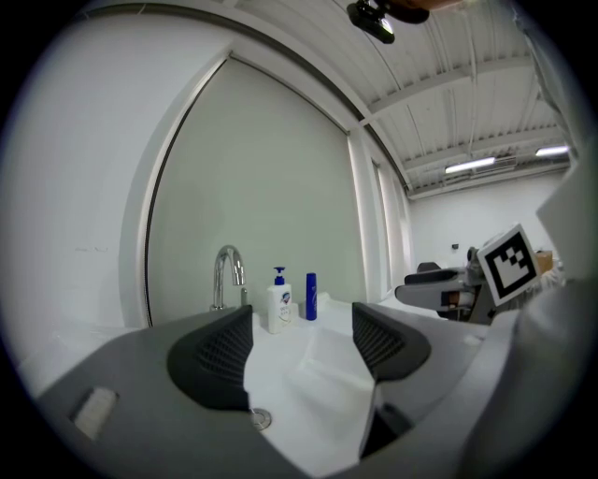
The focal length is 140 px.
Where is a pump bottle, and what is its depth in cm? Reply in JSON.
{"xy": [277, 304], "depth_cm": 37.6}
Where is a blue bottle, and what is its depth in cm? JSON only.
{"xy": [309, 296], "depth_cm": 49.6}
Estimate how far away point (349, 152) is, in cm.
148.1
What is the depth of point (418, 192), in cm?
312.3
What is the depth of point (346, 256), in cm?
108.1
